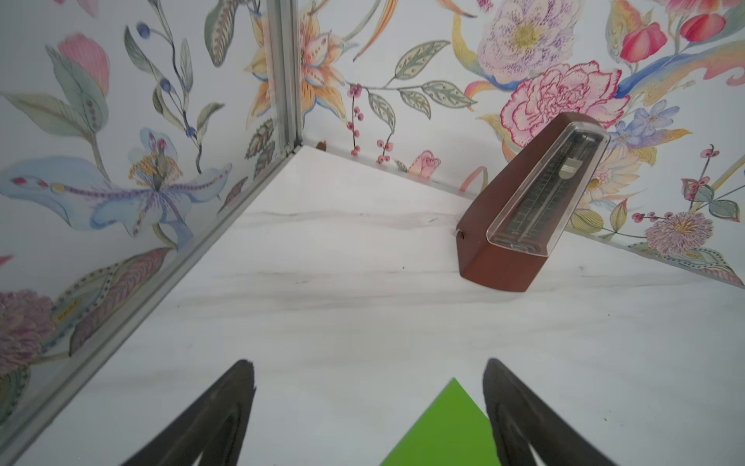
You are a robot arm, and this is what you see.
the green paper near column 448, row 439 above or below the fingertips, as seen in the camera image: below
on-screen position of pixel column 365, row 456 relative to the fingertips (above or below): below
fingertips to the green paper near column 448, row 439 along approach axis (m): 0.068
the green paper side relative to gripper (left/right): right
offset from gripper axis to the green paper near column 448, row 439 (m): right 0.074, down 0.179
